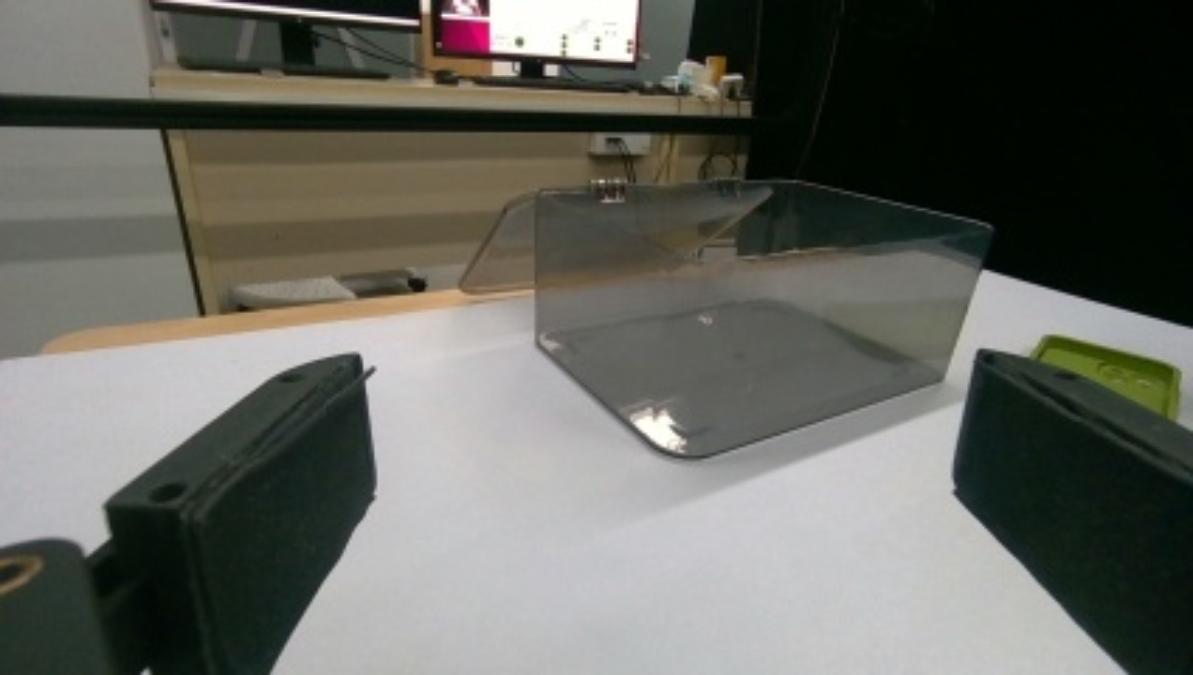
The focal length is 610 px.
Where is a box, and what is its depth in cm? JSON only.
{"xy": [761, 319], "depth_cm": 27.4}
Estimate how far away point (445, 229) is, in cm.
148.2
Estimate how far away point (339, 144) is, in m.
1.279
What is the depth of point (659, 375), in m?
0.274
